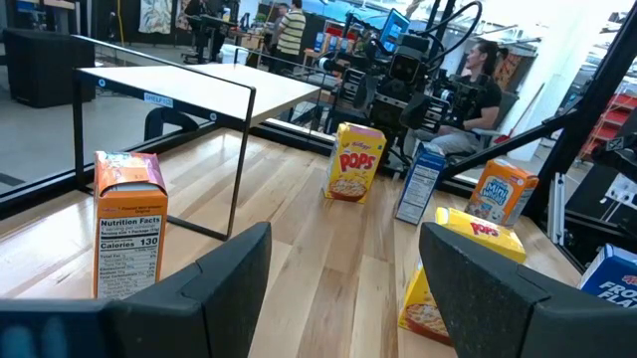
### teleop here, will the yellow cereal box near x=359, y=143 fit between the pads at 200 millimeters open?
Yep

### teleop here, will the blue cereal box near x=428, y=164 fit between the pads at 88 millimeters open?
Yep

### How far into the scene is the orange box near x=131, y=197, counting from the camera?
20.0 centimeters

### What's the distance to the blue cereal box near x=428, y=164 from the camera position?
49.7 centimeters

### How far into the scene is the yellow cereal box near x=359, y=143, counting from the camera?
51.7 centimeters

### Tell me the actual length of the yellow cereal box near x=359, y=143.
12.9 centimeters

